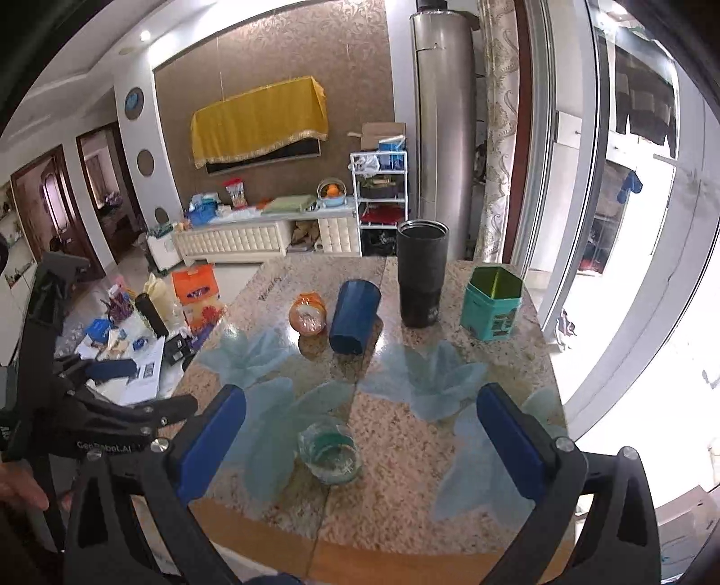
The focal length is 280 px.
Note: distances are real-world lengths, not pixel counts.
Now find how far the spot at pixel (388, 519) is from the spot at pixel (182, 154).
2807mm.
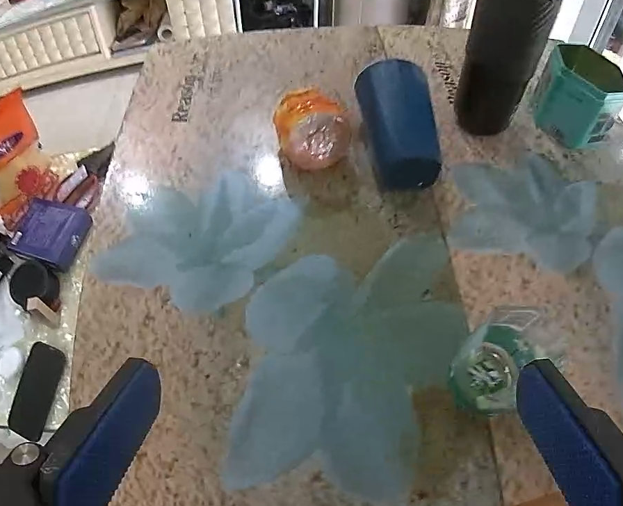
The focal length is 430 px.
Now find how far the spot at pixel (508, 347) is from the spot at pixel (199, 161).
324mm.
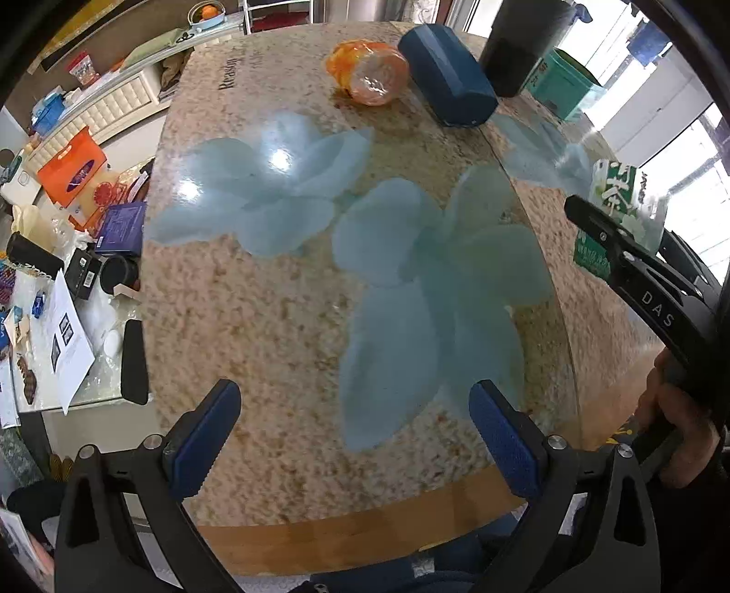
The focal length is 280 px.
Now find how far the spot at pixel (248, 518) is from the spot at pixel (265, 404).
89mm.
